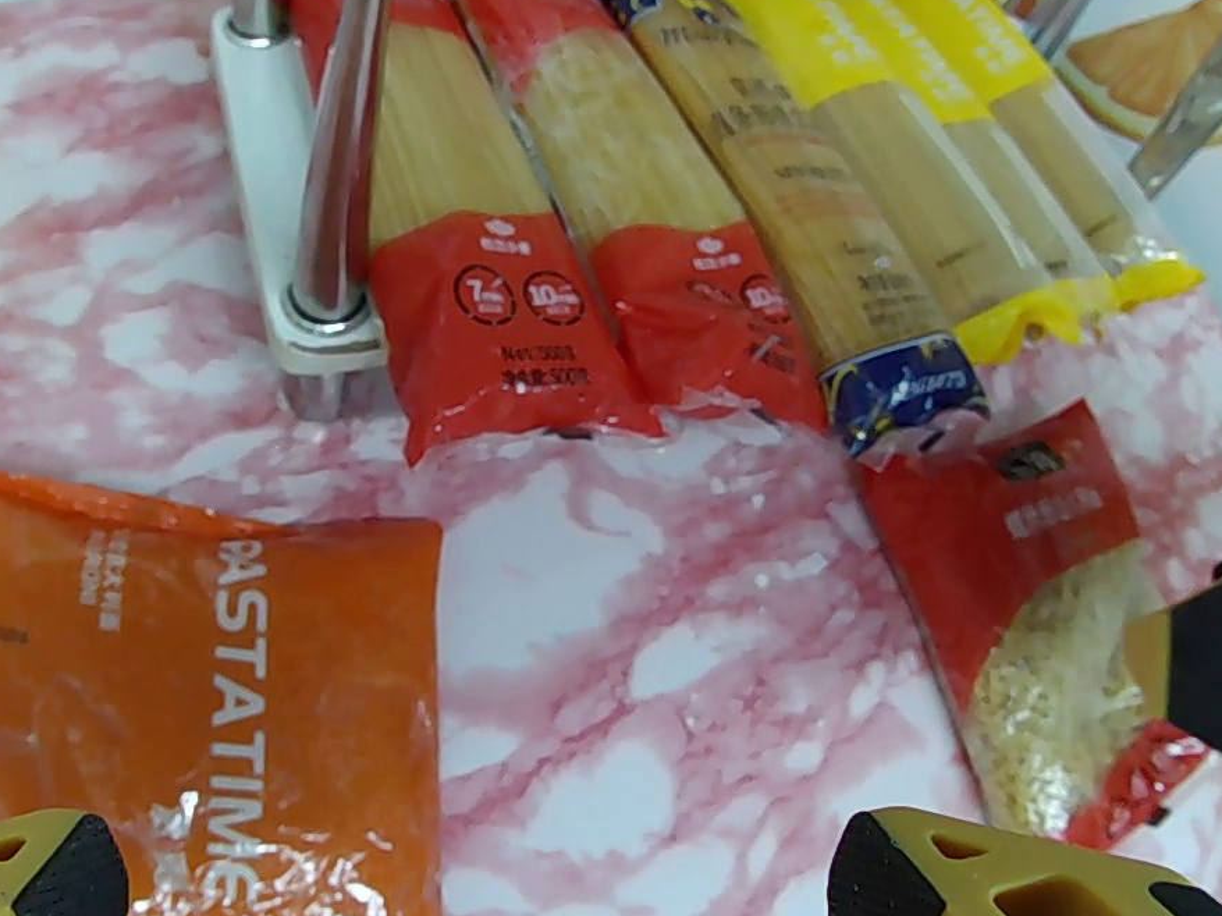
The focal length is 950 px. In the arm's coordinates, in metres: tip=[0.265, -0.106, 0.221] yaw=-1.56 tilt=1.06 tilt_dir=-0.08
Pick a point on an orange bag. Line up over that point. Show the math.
Orange bag: at (164, 667)
Spot straight below the gripper: (321, 913)
Gap right in the picture ≈ -0.048 m
Gap up in the picture ≈ 0.069 m
Picture right, in the arm's axes = (cos(yaw), sin(yaw)) = (cos(-1.56), sin(-1.56)) = (0.011, -1.000)
Picture up, in the arm's axes = (-sin(yaw), cos(yaw)) = (1.000, 0.011)
Move = gap right × picture right + gap up × picture up = -0.048 × (0.011, -1.000) + 0.069 × (1.000, 0.011) = (0.068, 0.049) m
Target = tip + move = (0.265, -0.106) + (0.068, 0.049) = (0.333, -0.057) m
Distance to move = √(0.068² + 0.049²) = 0.084 m
Lined up to begin with (within 0.02 m)? 0.084 ≥ 0.02, so no
